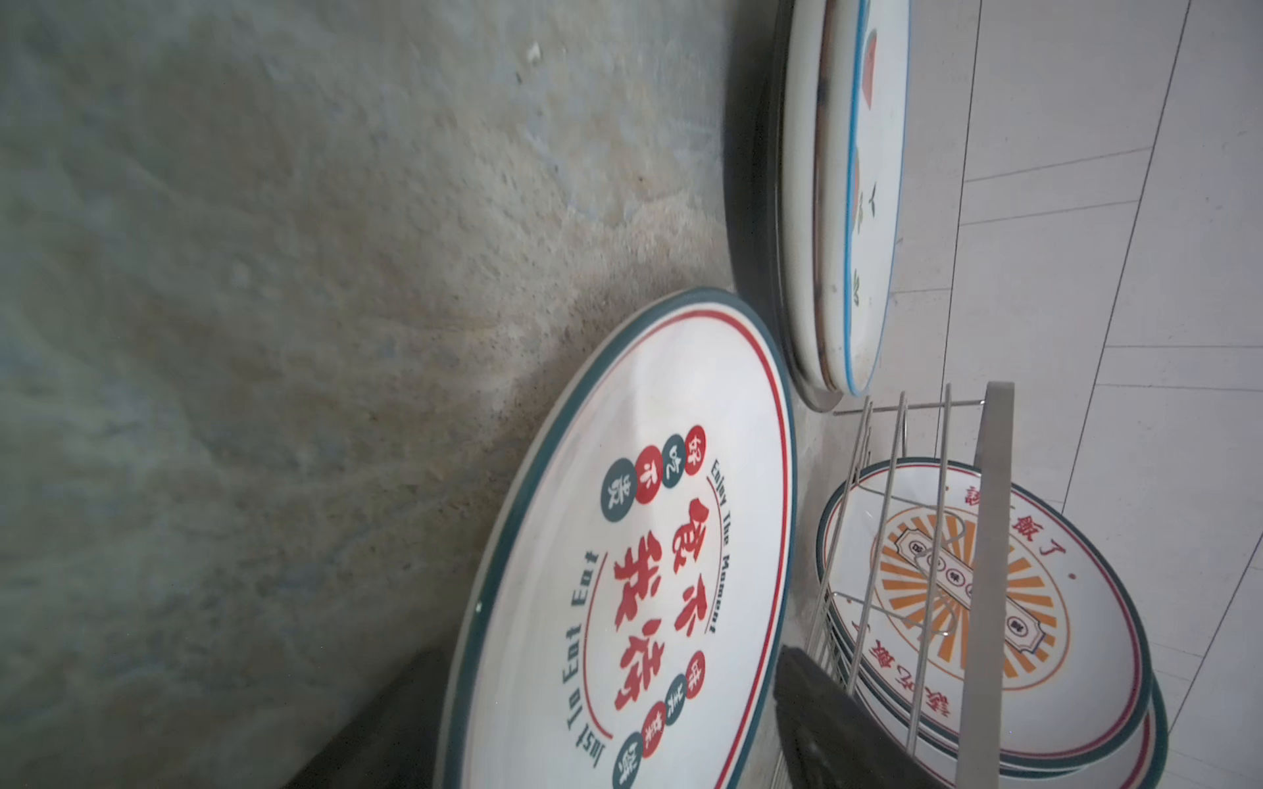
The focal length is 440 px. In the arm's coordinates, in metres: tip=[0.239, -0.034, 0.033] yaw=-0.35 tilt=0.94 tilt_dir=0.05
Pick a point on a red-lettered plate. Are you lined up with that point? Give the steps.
Red-lettered plate: at (649, 546)
Where the gripper would land, going straight down: (535, 636)
Gap right in the image ≈ 0.056 m
Gap up in the image ≈ 0.001 m
Image right, in the arm's axes = (cos(yaw), sin(yaw)) = (cos(-0.35), sin(-0.35)) = (0.939, -0.343)
Image up, in the arm's axes = (-sin(yaw), cos(yaw)) = (0.343, 0.939)
Move = gap right × image right + gap up × image up = 0.056 × (0.939, -0.343) + 0.001 × (0.343, 0.939) = (0.053, -0.018) m
New position = tip + move = (0.239, -0.034) + (0.053, -0.018) = (0.292, -0.052) m
Distance to move = √(0.053² + (-0.018)²) = 0.056 m
Lined up (within 0.02 m)? 0.056 ≥ 0.02, so no
